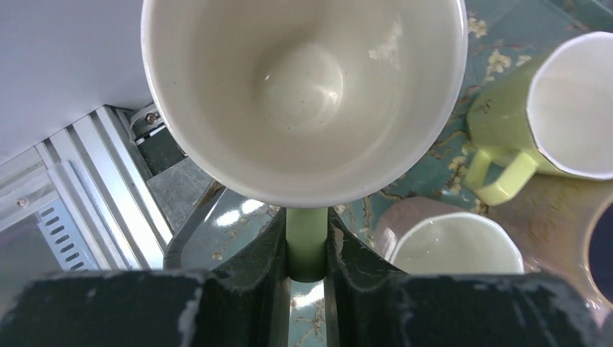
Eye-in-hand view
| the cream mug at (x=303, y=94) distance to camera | 13.1 cm |
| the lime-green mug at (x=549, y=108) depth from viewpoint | 18.8 cm |
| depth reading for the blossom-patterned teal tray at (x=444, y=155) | 29.3 cm |
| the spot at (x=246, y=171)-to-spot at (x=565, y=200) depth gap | 10.0 cm |
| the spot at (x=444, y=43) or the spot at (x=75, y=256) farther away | the spot at (x=75, y=256) |
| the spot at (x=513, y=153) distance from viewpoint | 20.6 cm |
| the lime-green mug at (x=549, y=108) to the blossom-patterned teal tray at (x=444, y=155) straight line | 10.9 cm |
